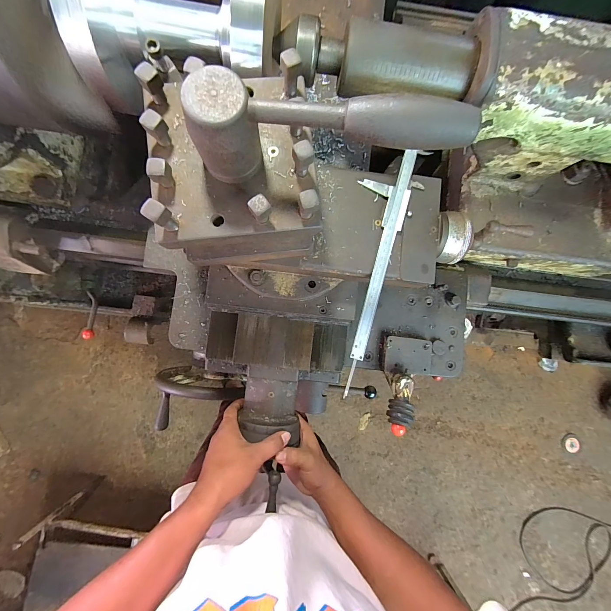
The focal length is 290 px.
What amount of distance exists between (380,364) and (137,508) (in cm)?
147.0

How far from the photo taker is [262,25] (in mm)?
235

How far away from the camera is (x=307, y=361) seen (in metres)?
0.46

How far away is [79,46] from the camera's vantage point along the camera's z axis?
0.809 feet

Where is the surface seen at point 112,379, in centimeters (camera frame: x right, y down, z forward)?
(-87.9, 32.9, 134.2)

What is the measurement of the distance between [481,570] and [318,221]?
1894 millimetres

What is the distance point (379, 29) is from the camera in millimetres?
276

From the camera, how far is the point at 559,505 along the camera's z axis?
1.44m

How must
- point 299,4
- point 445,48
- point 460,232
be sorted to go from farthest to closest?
point 299,4
point 460,232
point 445,48

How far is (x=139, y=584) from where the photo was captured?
0.32 metres

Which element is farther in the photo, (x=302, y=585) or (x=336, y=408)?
(x=336, y=408)

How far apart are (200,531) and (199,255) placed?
12.52 inches

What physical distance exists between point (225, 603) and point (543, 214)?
0.64 meters

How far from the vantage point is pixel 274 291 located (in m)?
0.41

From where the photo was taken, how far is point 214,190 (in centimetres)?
24.2

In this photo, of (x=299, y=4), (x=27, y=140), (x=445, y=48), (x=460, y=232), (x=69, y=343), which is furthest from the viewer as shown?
(x=69, y=343)

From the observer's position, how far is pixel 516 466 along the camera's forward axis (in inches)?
56.73

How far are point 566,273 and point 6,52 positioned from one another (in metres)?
0.82

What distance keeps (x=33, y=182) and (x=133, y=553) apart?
559 millimetres

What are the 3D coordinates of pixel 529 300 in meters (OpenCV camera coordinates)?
(0.416, -0.012, 0.549)

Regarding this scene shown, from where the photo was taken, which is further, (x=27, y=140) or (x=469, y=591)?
(x=469, y=591)

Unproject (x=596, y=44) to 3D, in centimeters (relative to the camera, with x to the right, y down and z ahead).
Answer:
(28.2, -25.4, 27.5)

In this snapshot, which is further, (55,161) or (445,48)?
(55,161)
